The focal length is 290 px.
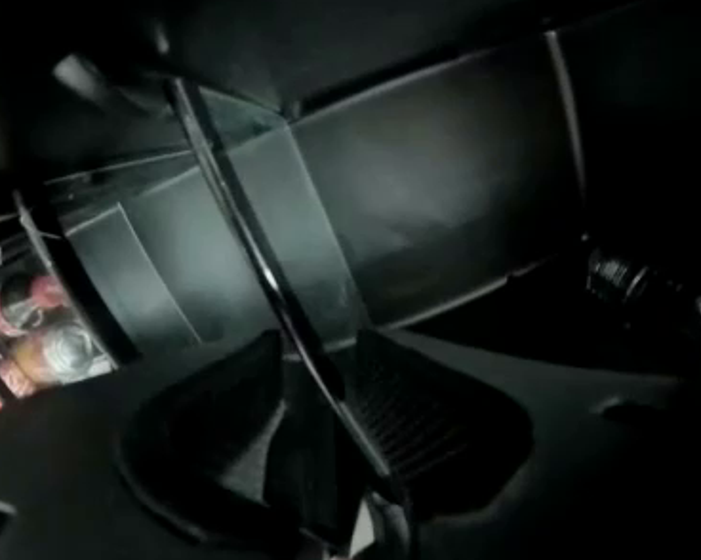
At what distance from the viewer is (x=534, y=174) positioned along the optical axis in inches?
11.45

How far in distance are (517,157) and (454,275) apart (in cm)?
15.6

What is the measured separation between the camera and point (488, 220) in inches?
12.41

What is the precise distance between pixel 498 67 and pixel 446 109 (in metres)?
0.08

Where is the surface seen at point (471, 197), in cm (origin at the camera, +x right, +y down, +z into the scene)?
(13.6, -8.6, 29.9)

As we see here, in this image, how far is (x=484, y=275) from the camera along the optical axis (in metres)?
0.35

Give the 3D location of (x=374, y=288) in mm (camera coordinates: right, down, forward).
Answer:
(28, 10, 348)

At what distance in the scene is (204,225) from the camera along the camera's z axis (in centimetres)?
27.4

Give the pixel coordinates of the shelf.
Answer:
[319, 218]

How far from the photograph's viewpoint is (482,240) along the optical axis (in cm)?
32.9

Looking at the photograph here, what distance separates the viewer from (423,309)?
1.213ft

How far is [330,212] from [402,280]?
12.1 centimetres

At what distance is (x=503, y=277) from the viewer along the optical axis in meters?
0.36

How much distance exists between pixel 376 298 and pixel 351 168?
0.520ft

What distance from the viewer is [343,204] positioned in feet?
0.96
